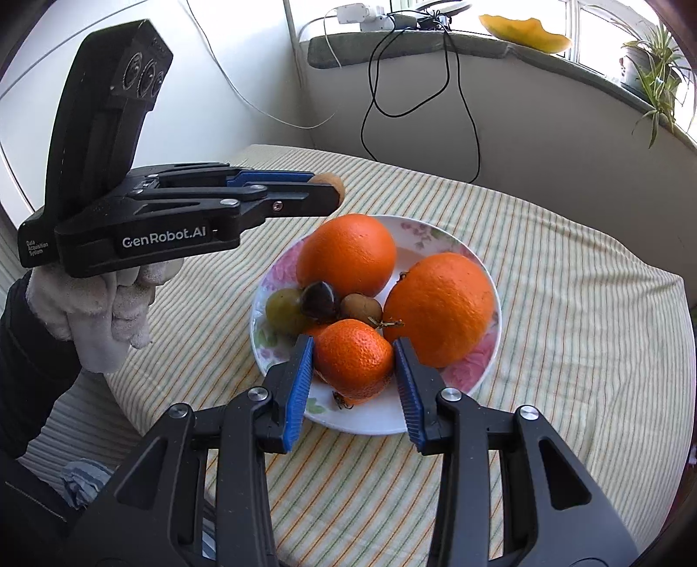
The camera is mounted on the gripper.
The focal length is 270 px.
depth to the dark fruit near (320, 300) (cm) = 16.1
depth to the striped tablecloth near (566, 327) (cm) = 17.3
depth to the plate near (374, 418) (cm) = 13.5
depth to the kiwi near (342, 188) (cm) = 15.7
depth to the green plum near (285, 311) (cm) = 17.2
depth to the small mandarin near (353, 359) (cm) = 10.6
